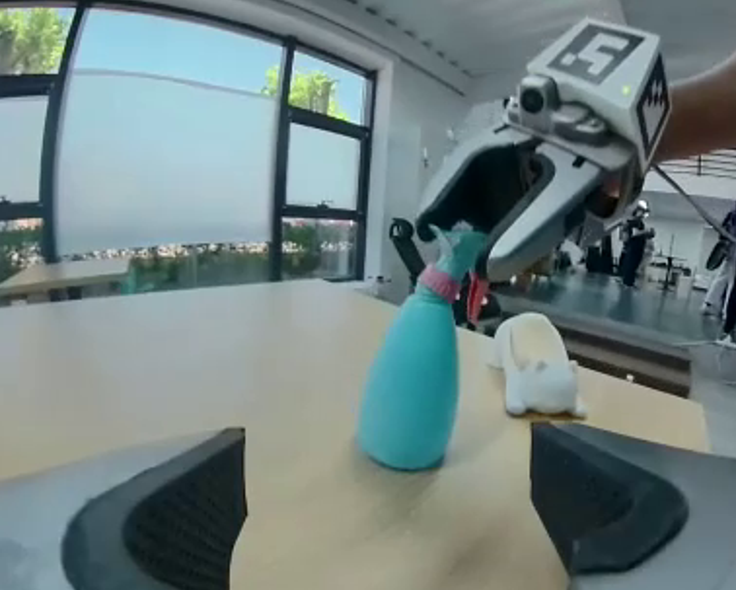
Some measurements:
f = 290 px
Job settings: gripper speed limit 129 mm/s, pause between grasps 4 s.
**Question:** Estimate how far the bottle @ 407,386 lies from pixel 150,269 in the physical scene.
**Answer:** 2509 mm

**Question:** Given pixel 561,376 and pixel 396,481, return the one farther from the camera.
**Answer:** pixel 561,376

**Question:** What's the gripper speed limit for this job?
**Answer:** The gripper speed limit is 129 mm/s.

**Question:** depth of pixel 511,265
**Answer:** 143 mm

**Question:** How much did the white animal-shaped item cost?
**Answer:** Can't tell from the photo

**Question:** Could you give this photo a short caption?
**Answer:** Gripper reaching over a tabletop

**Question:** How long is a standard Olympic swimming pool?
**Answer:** A standard Olympic swimming pool is 50 metres long.

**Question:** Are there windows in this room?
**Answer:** Yes, there are large windows with dark frames on the left.

